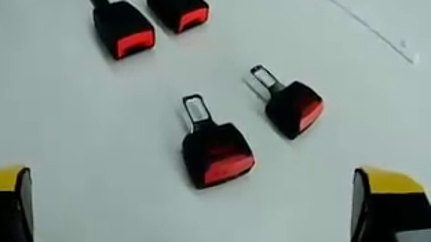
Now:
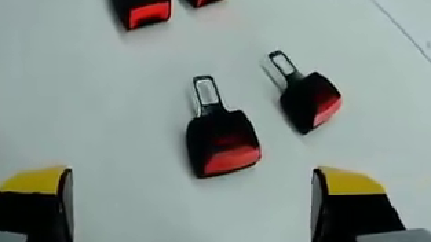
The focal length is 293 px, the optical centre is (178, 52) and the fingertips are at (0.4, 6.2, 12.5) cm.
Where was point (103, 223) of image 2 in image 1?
[106, 237]
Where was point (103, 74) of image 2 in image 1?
[96, 102]
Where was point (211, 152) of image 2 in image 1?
[208, 163]
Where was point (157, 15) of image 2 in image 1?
[142, 43]
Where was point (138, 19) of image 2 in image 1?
[125, 49]
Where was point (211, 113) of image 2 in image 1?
[203, 128]
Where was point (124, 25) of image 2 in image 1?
[112, 55]
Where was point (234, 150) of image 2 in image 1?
[227, 159]
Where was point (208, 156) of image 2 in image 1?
[205, 167]
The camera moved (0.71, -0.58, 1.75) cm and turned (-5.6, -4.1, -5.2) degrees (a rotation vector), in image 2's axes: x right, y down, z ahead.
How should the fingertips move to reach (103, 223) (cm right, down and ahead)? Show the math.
Match in image 1: (106, 237)
Lens distortion: too large to triangulate
Depth: about 18.4 cm
Right of the camera: about -5.5 cm
Down from the camera: about 12.6 cm
Offset = (right, down, depth) - fingertips = (-5.5, 12.6, 18.4) - (0.4, 6.2, 12.5) = (-5.9, 6.4, 5.9) cm
Between the fingers? no
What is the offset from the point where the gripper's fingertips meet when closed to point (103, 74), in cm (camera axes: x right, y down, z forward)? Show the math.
Match in image 1: (96, 102)
Lens distortion: too large to triangulate
Depth: about 26.6 cm
Right of the camera: about -7.0 cm
Down from the camera: about 2.1 cm
Offset = (right, down, depth) - fingertips = (-7.0, 2.1, 26.6) - (0.4, 6.2, 12.5) = (-7.4, -4.1, 14.1) cm
Between the fingers? no
